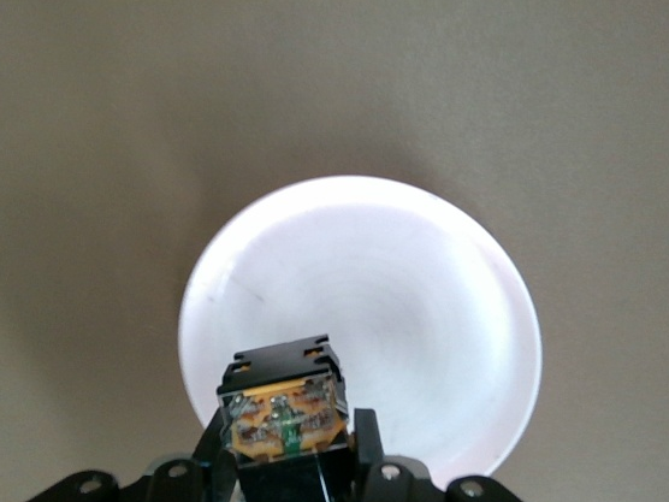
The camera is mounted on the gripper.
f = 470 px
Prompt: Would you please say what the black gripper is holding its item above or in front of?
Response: The gripper is holding its item over the pale, whitish dish.

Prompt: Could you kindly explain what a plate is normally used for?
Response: A plate is normally used for serving or holding food.

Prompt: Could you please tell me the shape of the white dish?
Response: The white dish is round.

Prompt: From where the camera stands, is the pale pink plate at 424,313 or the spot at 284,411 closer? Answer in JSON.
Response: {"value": "spot at 284,411"}

